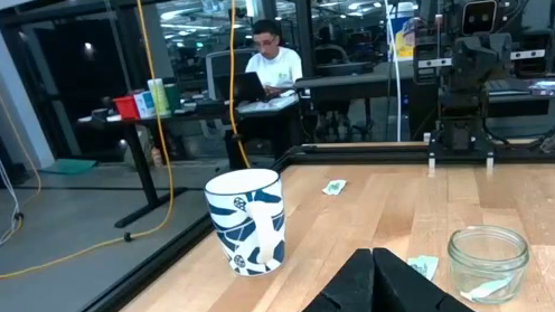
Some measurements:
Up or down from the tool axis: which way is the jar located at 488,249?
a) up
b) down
b) down
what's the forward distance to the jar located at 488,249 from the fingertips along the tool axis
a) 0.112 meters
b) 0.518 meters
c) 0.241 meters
c) 0.241 meters
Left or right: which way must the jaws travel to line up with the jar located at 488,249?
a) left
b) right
b) right
